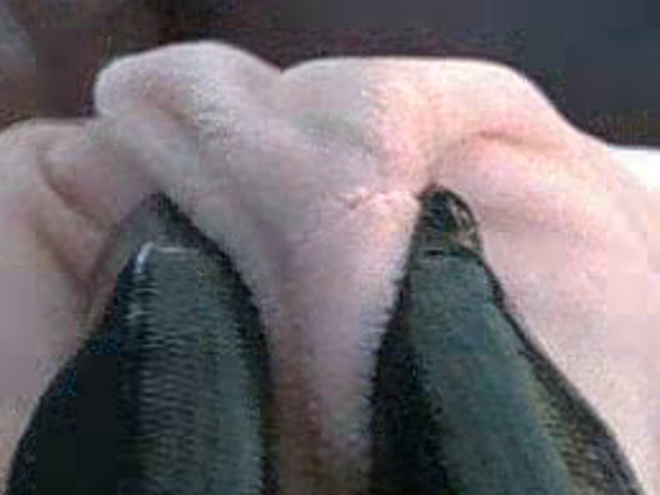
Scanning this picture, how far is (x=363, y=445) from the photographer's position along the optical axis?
73 mm

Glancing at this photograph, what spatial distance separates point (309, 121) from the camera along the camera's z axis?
91 mm

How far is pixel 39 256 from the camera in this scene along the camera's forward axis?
10.0 cm

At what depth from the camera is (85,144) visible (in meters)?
0.102

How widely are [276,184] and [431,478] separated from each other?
2.8 cm

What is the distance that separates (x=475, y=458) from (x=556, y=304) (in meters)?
0.049

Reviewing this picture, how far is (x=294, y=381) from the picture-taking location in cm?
7.5

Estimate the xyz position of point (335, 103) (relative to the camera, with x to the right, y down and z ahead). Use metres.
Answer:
(0.000, -0.013, 0.095)

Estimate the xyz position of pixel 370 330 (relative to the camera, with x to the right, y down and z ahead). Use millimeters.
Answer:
(3, 6, 75)

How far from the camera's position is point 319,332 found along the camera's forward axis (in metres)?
0.075

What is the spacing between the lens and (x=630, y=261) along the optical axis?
11.9cm

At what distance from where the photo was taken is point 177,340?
6.8 centimetres

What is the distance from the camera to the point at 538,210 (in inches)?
4.55

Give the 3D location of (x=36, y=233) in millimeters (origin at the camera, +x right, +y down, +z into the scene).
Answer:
(-29, -1, 101)
